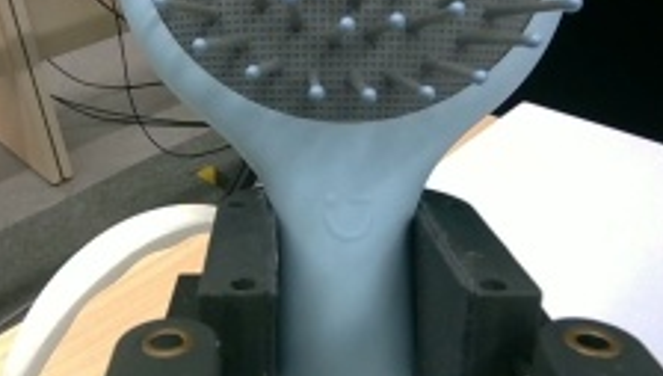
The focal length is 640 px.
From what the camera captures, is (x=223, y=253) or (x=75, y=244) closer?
(x=223, y=253)

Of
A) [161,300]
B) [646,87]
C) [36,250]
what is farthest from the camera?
[36,250]

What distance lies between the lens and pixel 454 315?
0.266 feet

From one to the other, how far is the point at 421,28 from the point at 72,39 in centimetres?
159.9

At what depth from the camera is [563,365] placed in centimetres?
6.9

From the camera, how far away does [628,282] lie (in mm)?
353

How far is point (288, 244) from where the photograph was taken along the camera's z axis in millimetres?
95

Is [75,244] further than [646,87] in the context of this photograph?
Yes

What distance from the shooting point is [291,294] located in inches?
3.73

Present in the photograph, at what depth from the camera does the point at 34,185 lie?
5.400 ft

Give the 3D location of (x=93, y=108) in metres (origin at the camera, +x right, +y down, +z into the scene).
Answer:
(-0.754, -0.252, 1.984)

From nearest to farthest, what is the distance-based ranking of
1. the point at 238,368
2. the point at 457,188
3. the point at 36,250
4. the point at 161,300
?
the point at 238,368
the point at 161,300
the point at 457,188
the point at 36,250

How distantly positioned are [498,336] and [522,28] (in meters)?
0.043

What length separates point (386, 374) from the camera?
95 mm

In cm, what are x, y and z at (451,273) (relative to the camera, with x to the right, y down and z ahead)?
(1.5, 1.1, 8.3)

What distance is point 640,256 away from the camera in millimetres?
370

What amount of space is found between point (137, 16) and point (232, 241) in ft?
0.114

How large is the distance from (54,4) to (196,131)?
0.554 m

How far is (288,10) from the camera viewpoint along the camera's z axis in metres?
0.088

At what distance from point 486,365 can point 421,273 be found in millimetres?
19

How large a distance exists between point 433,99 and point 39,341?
8.7 cm

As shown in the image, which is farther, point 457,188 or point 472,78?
point 457,188

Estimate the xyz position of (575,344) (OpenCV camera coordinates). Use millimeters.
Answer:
(27, 17, 73)
